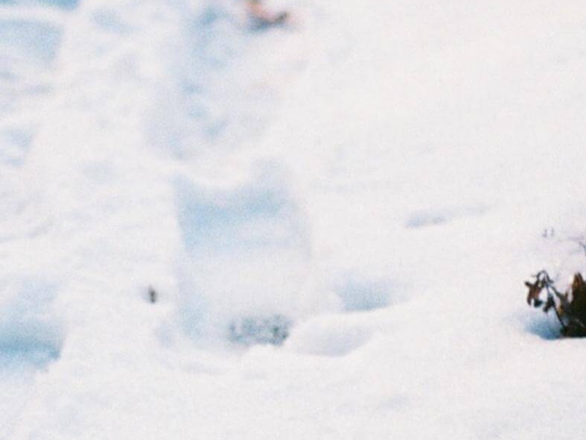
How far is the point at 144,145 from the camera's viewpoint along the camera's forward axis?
339 centimetres

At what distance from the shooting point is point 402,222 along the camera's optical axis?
3.01 metres

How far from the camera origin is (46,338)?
2.62 meters

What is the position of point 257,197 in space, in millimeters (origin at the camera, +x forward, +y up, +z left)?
(3371, 84, 138)

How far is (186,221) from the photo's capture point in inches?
125

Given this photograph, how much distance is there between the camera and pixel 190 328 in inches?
109

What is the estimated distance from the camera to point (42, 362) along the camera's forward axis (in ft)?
8.40

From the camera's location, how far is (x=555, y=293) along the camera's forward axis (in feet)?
8.10

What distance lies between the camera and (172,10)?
13.9 ft

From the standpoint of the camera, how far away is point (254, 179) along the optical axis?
11.1 feet
